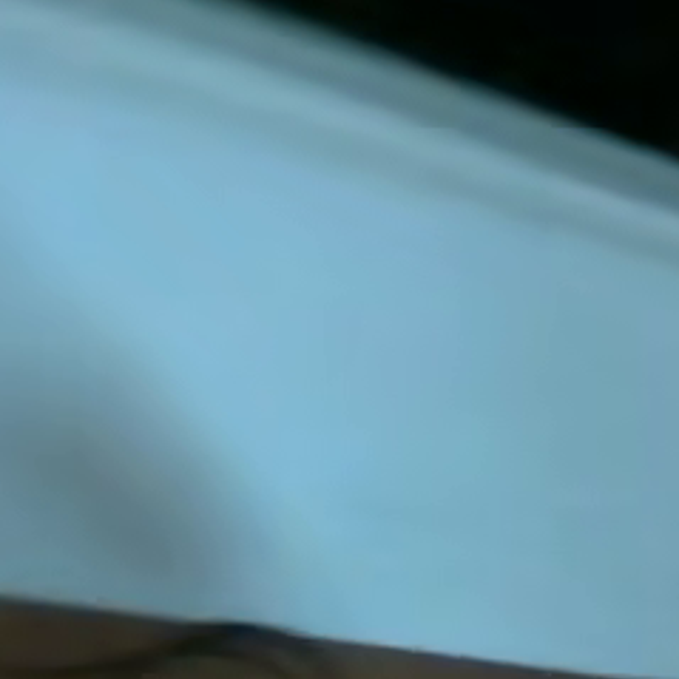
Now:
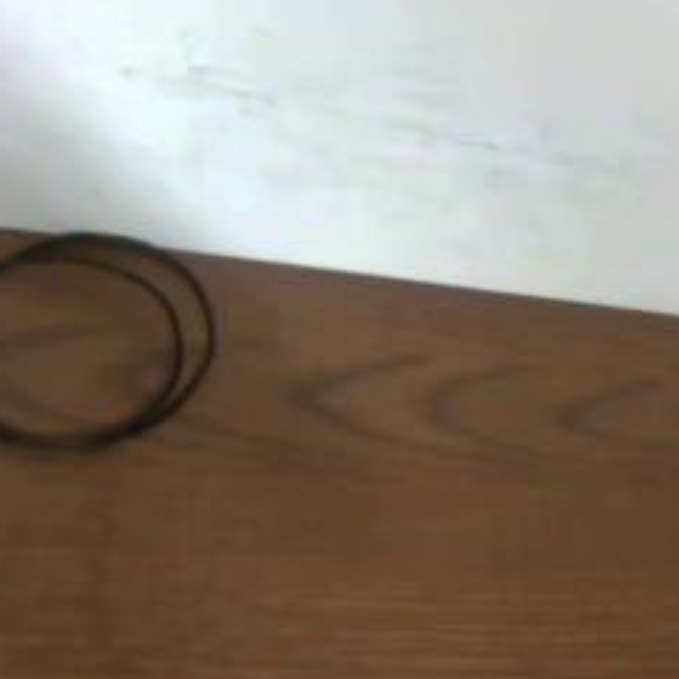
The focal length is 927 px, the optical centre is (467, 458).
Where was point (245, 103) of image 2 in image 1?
[410, 528]
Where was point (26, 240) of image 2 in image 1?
[183, 631]
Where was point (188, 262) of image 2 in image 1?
[327, 653]
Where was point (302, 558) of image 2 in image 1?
out of view
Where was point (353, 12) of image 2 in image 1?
[522, 462]
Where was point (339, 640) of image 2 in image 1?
out of view
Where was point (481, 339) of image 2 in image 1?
out of view
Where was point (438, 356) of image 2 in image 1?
out of view
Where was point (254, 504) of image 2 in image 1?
out of view
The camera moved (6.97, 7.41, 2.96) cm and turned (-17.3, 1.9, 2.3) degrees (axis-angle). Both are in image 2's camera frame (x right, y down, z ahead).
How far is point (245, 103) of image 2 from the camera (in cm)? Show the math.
In image 1: (410, 528)
Lens distortion: small
With the camera's turn undone = (410, 528) rotated by (17.3, -1.9, -2.3) degrees = (374, 247)
Disparity in y = 247 - 103 = 144 px
Pixels from centre = 247 - 458 = -211 px
Depth = (focal length * move down - pixels from centre * move ahead) / disparity = (927 * 7.41 - (-211) * 2.96) / 144 = (6869.07 - (-624.56)) / 144 = 7493.63 / 144 = 52.0 cm
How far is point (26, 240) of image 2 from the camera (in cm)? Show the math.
In image 1: (183, 631)
Lens distortion: small
With the camera's turn undone = (183, 631) rotated by (17.3, -1.9, -2.3) degrees = (154, 361)
Disparity in x = 154 - 26 = 128 px
Pixels from centre = 154 - 467 = -313 px
Depth = (focal length * move right - pixels from centre * move ahead) / disparity = (927 * 6.97 - (-313) * 2.96) / 128 = (6461.19 - (-926.48)) / 128 = 7387.67 / 128 = 57.7 cm
